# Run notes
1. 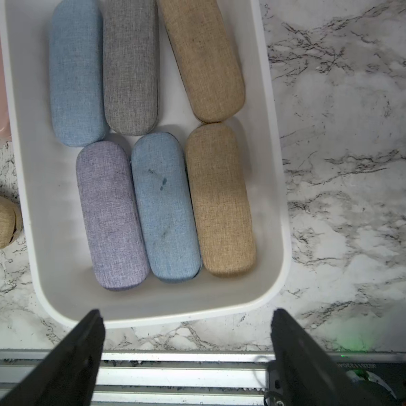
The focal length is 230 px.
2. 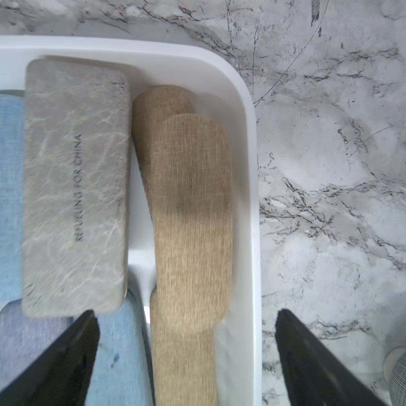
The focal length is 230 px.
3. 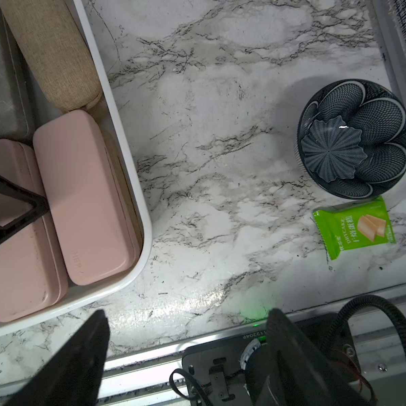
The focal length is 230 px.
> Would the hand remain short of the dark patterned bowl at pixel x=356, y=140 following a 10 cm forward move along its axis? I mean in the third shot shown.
Yes.
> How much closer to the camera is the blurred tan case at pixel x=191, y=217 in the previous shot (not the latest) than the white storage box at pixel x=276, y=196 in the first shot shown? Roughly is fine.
5 cm.
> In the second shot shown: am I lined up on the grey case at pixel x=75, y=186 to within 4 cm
No.
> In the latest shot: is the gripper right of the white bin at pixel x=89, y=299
Yes.
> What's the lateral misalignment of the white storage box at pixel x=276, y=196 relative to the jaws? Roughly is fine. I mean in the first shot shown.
8 cm right.
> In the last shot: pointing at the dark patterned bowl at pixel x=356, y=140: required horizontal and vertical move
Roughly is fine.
20 cm right, 2 cm up.
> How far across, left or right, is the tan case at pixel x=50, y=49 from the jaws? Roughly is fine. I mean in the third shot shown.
15 cm left.
